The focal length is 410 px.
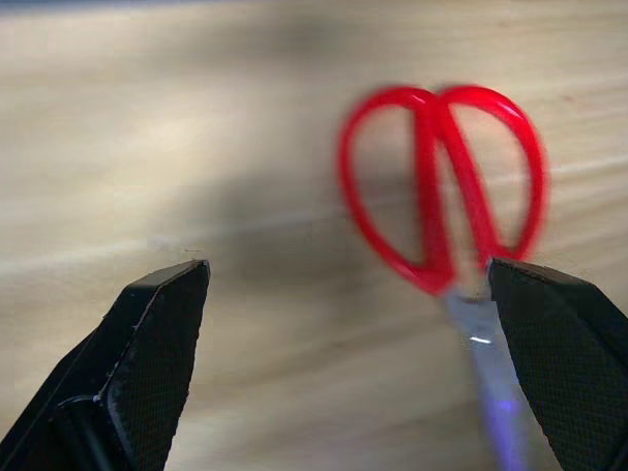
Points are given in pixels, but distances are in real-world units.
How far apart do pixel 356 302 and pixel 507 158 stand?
0.09 m

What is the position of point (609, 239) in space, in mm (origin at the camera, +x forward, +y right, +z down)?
(170, 124, 2)

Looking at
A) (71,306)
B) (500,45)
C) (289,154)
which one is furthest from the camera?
(500,45)

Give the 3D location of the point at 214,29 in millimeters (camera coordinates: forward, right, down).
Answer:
(162, -40, -82)

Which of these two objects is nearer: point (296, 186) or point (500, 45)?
point (296, 186)

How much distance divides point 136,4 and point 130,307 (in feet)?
0.47

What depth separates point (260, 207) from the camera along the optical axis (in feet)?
0.49

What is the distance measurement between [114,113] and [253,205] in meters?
0.06

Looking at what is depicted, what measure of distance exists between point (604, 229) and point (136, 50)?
203mm

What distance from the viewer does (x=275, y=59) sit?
0.534ft

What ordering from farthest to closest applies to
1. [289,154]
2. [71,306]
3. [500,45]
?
[500,45]
[289,154]
[71,306]

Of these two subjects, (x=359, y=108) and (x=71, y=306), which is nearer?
(x=71, y=306)

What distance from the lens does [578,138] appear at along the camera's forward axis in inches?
7.07

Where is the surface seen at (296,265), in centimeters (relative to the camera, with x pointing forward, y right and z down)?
(14.5, -0.6, 1.1)

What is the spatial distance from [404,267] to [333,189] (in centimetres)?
3.9

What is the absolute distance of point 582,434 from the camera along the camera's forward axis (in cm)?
6.8

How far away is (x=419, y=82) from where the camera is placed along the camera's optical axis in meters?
0.17

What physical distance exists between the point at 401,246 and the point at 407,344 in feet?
0.12

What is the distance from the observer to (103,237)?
0.450 ft

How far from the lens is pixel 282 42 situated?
16.5cm

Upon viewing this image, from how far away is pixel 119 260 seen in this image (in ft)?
0.45

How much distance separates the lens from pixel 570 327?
0.07 meters

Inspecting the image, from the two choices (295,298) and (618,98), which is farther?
(618,98)
